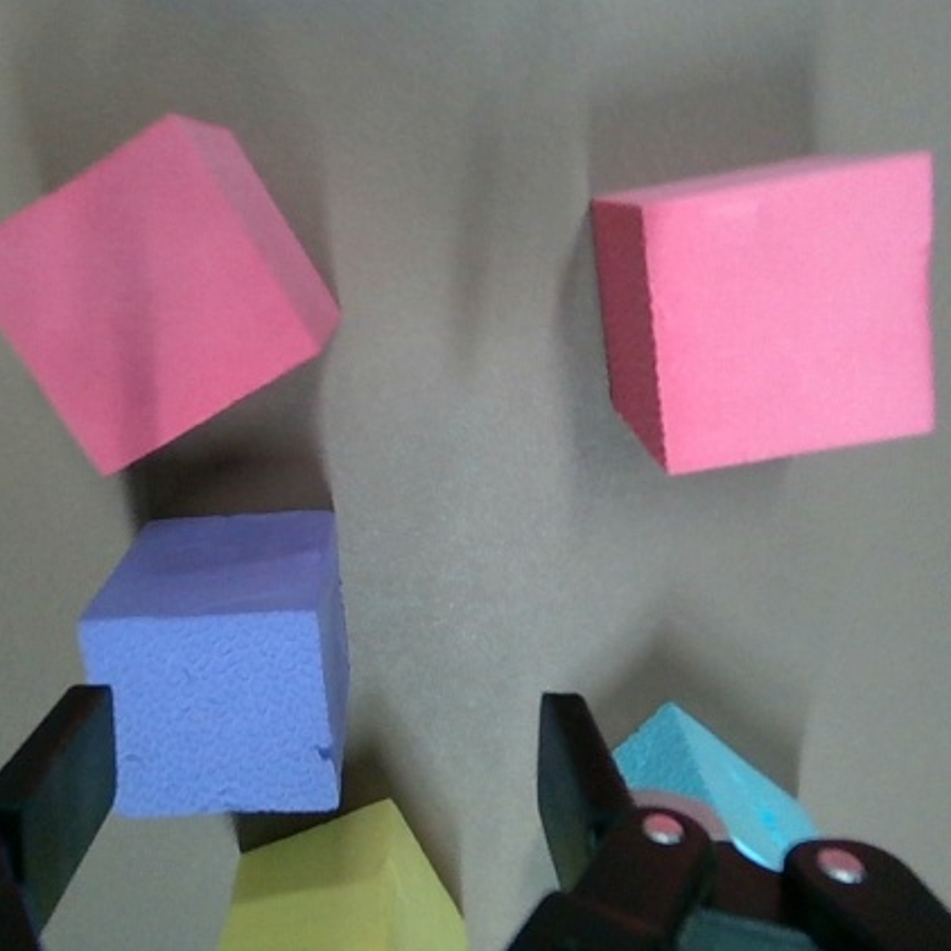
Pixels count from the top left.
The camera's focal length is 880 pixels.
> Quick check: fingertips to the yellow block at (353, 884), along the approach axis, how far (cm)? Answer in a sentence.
Along the tool axis, the yellow block at (353, 884) sits beyond the tool tip by 10 centimetres.
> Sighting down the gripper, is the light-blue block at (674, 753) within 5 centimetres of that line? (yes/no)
no
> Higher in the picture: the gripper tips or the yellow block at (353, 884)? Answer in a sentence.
In the picture, the gripper tips appear higher than the yellow block at (353, 884).
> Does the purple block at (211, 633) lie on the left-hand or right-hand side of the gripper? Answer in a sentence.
From the hand's current position, the purple block at (211, 633) is to the left.
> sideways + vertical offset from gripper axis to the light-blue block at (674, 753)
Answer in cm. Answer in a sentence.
In the end effector's frame, pointing the fingers straight at the light-blue block at (674, 753) calls for a shift of 10 centimetres to the right and 5 centimetres down.
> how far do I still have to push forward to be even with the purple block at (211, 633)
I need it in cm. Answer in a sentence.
To be level with the purple block at (211, 633), the gripper must still advance 5 centimetres.
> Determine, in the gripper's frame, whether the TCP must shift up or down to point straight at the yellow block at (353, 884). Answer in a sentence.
To aim directly at the yellow block at (353, 884), the end effector must shift, in its own frame, down.
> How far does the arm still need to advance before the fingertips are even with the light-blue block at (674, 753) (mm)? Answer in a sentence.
Counting only the direction the gripper points, the light-blue block at (674, 753) is ahead of the jaw tips by 95 millimetres.
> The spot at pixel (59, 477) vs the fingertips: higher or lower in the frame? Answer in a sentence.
In the frame, the spot at pixel (59, 477) appears higher than the fingertips.
